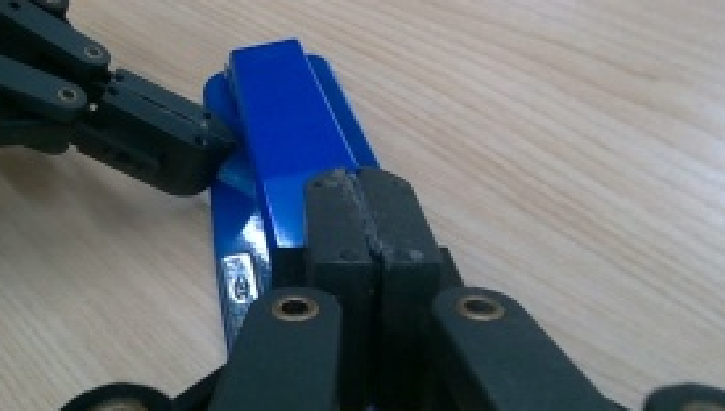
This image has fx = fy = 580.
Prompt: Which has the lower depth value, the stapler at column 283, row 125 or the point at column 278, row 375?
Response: It looks like the point at column 278, row 375 is nearer.

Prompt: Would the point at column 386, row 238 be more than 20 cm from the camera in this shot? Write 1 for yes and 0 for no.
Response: 0

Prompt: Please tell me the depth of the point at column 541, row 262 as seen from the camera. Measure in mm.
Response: The camera is 172 mm from the point at column 541, row 262.

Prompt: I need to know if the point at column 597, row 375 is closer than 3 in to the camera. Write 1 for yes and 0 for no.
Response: 0

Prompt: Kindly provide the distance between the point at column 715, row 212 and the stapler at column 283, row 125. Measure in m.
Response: That's roughly 0.135 m.

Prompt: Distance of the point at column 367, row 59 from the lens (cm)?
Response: About 22.8 cm from the camera.

